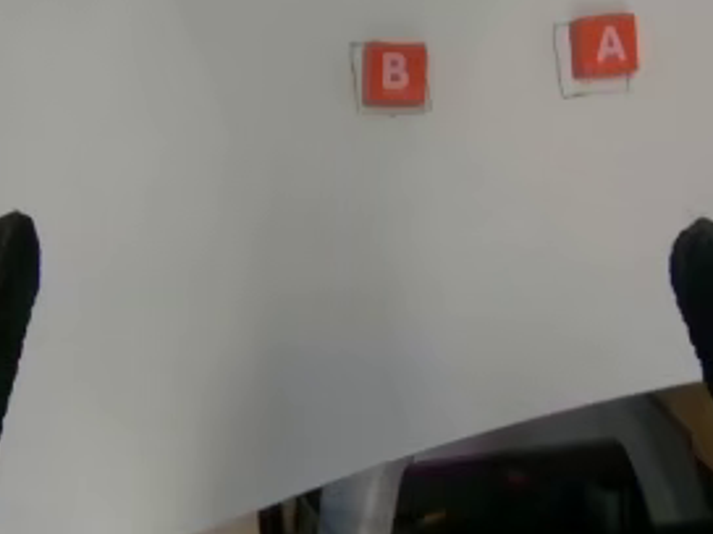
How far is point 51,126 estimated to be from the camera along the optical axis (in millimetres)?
416

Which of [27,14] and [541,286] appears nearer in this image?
[27,14]

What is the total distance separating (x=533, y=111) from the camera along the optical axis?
1.509 feet

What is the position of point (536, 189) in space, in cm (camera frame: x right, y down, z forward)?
(9.5, -4.1, 46.3)

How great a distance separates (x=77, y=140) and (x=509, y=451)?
72.4 centimetres

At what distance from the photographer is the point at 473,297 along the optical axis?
46.0 centimetres

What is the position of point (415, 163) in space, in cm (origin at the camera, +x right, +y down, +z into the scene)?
(3.0, -5.4, 45.0)

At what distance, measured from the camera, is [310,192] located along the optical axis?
44.2 centimetres

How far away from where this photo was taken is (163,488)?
1.434 ft

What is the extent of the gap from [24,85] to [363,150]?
0.574ft

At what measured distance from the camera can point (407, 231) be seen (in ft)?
1.482

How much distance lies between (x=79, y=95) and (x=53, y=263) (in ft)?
0.282

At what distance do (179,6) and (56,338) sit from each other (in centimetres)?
18.1

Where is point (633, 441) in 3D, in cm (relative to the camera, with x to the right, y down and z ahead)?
(32.2, 20.5, 102.3)

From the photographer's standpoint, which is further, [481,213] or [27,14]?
[481,213]

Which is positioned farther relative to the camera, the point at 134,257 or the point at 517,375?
the point at 517,375

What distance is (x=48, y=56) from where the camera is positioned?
0.413 metres

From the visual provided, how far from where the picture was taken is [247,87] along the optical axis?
17.01 inches

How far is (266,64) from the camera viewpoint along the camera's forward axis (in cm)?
43.3

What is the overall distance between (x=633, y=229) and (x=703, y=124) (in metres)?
0.069

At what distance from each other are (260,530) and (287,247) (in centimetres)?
67.6
